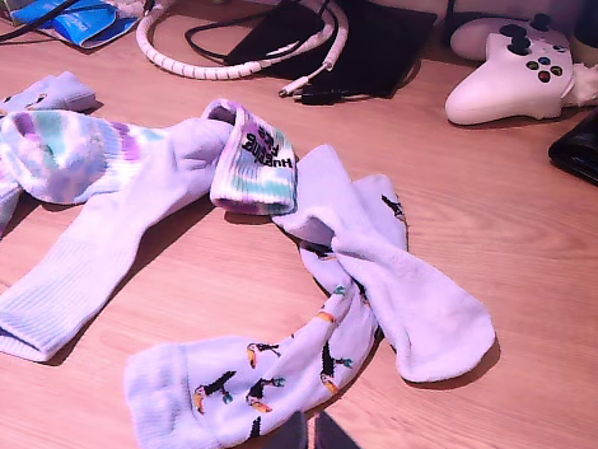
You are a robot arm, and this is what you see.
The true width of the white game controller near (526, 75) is 8.9 cm.
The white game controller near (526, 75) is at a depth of 48.7 cm.
